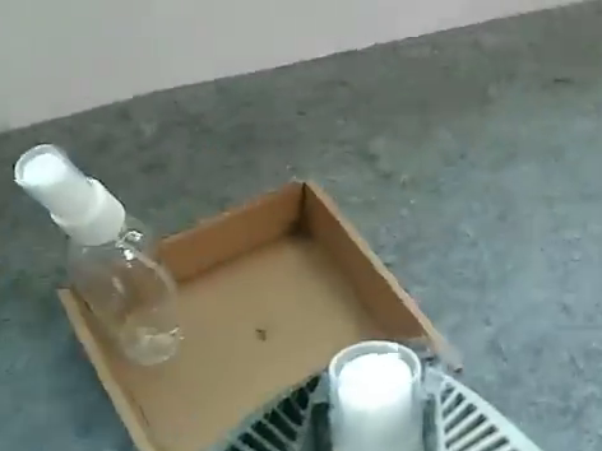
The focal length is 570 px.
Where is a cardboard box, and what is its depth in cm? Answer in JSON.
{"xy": [282, 286], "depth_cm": 35.3}
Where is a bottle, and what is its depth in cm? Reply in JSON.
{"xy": [126, 288], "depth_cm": 27.5}
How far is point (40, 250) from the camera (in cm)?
35.7
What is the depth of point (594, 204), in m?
0.403
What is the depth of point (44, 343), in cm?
32.8
